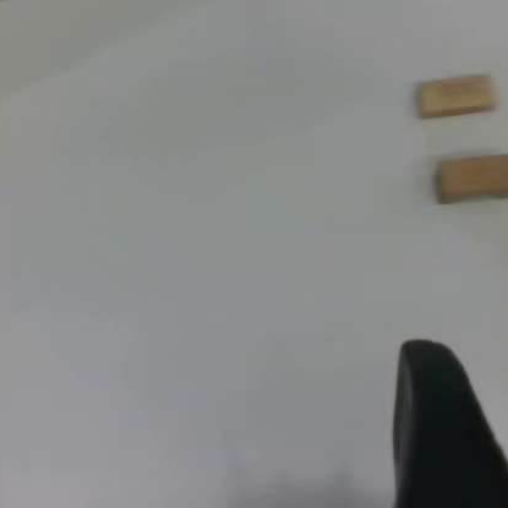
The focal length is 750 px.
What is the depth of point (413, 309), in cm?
61.7
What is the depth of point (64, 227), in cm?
68.7
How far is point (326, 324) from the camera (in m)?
0.624
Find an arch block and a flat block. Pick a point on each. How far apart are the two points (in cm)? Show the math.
Arch block: pixel (476, 176), depth ≈ 61.1 cm
Flat block: pixel (455, 97), depth ≈ 65.2 cm
Offset across the image ≈ 7.2 cm
Depth offset = 65.2 − 61.1 = 4.1 cm
Straight-line distance = √(offset across the image² + depth offset²) = √(7.2² + 4.1²) = 8.3 cm
